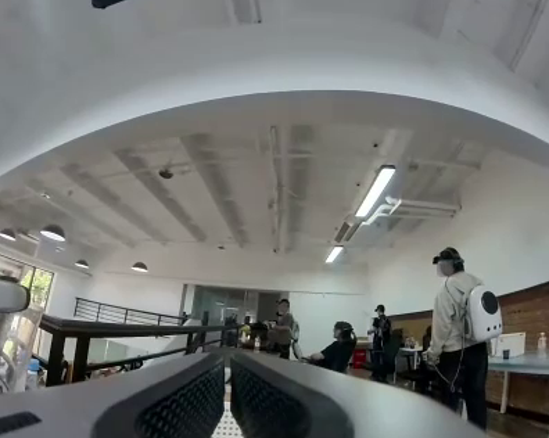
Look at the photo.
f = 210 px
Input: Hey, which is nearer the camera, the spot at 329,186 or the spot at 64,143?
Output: the spot at 64,143
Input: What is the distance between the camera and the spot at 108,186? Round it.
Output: approx. 396 centimetres
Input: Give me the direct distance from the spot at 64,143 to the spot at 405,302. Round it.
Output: approx. 610 centimetres
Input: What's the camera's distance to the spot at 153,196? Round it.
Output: approx. 432 centimetres
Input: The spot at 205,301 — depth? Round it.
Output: approx. 625 centimetres
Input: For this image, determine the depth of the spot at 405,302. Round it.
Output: approx. 431 centimetres
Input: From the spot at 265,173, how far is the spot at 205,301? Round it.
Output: approx. 477 centimetres
